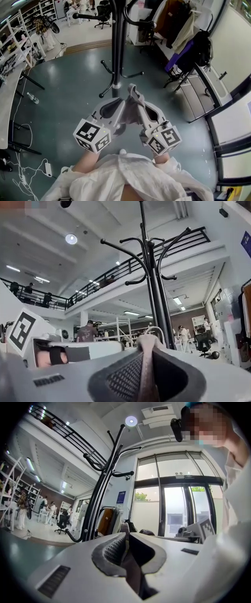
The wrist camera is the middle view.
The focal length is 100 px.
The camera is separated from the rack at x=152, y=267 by 12.8 in.
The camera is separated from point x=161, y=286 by 12.4 in.
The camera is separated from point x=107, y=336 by 122.4 in.
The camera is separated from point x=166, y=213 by 104.5 in.
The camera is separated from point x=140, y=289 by 103.7 in.
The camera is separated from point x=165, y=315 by 11.0 in.
